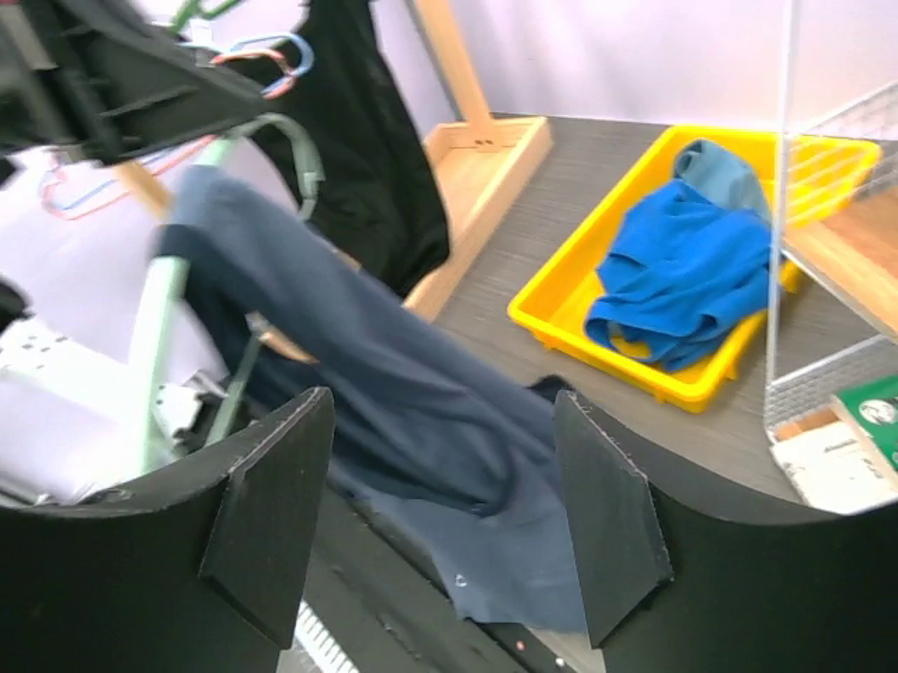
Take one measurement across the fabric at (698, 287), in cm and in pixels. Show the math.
Actual span ≈ 16.2 cm
Opposite edges: (611, 249), (755, 312)
Span in pixels = √((755 - 611)² + (312 - 249)²) = 157 px
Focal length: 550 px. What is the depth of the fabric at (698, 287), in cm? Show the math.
Distance from the camera = focal length × actual span / span in pixels = 550 × 16.2 / 157 = 56.8 cm
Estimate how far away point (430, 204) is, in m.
0.741
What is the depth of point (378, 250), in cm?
74.8
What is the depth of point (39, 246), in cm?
73.5
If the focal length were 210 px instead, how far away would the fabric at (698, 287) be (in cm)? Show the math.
Distance from the camera = focal length × actual span / span in pixels = 210 × 16.2 / 157 = 21.7 cm
